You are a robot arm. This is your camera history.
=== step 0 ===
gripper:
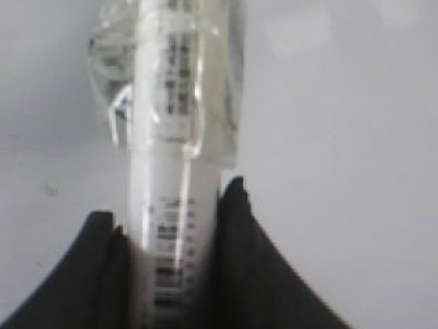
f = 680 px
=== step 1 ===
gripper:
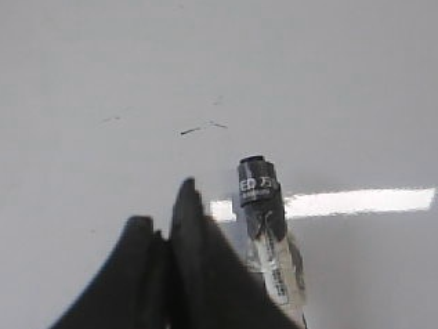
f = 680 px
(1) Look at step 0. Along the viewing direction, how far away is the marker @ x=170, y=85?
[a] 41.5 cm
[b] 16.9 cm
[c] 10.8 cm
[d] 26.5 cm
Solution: [c] 10.8 cm
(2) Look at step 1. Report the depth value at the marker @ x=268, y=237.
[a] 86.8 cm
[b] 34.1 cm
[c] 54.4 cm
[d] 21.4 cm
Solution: [b] 34.1 cm
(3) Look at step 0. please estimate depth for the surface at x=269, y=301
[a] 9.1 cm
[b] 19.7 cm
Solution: [a] 9.1 cm
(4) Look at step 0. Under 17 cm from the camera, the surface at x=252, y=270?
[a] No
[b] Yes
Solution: [b] Yes
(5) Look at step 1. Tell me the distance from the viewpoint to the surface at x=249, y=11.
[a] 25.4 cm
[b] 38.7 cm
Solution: [b] 38.7 cm
